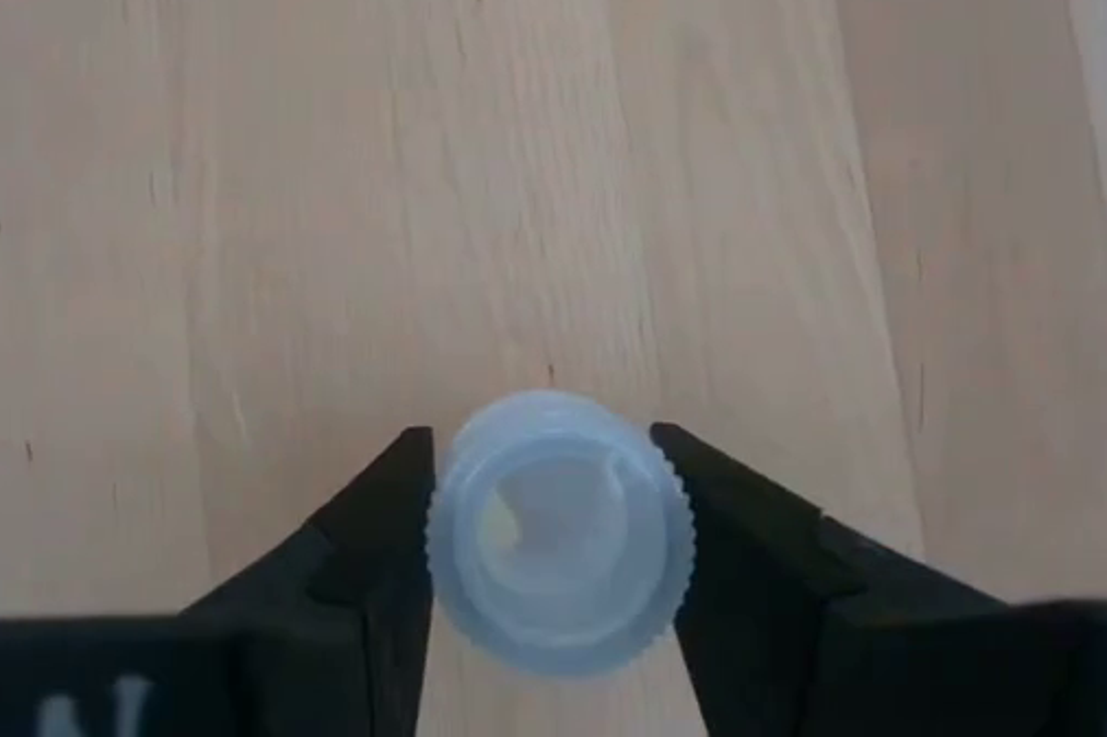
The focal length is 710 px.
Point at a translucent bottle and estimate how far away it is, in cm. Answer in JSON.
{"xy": [558, 530], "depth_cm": 8.3}
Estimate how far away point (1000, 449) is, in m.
0.141
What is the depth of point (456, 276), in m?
0.145
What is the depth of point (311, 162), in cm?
14.7
